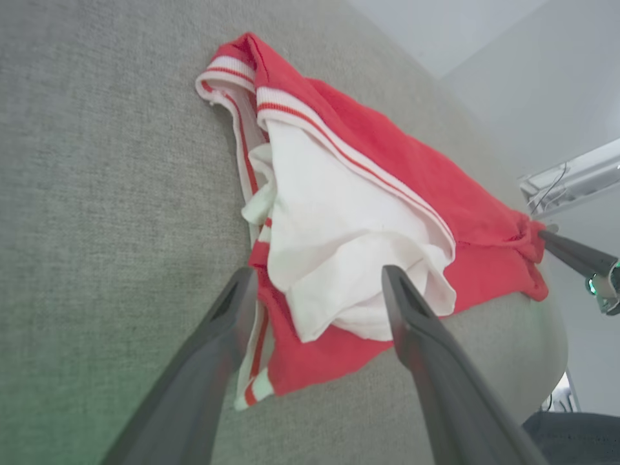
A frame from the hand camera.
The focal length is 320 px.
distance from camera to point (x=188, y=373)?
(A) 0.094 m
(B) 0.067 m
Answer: (B) 0.067 m
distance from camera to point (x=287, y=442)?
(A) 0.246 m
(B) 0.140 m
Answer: (B) 0.140 m
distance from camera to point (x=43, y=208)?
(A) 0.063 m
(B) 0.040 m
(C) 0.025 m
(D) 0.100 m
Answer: (D) 0.100 m
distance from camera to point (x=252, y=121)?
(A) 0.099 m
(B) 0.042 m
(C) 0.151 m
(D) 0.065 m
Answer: (C) 0.151 m
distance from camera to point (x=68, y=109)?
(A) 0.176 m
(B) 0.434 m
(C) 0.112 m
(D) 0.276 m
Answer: (C) 0.112 m
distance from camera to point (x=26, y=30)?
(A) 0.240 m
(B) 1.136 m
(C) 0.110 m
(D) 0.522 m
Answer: (C) 0.110 m
